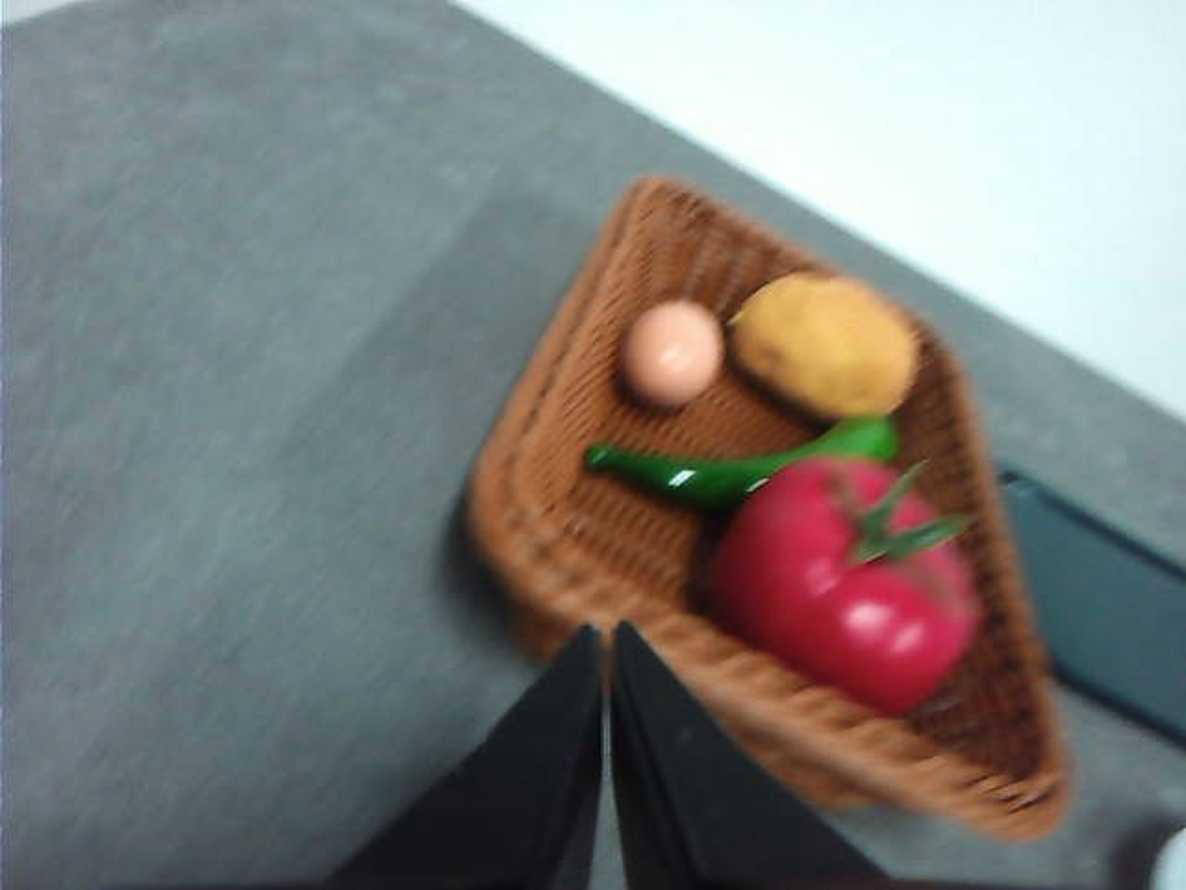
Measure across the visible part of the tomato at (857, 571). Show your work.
True span ≈ 8.1 cm
Opposite edges: (740, 509), (974, 633)
Span in the image = √((974 - 740)² + (633 - 509)²) = 265 px
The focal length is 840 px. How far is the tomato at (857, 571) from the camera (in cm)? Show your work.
Depth = focal length × true span / span in the image = 840 × 8.1 / 265 = 25.7 cm
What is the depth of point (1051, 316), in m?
0.746
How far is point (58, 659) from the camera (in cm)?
20.3
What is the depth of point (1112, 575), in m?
0.493
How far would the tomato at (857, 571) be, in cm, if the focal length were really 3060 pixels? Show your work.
Depth = focal length × true span / span in the image = 3060 × 8.1 / 265 = 93.5 cm
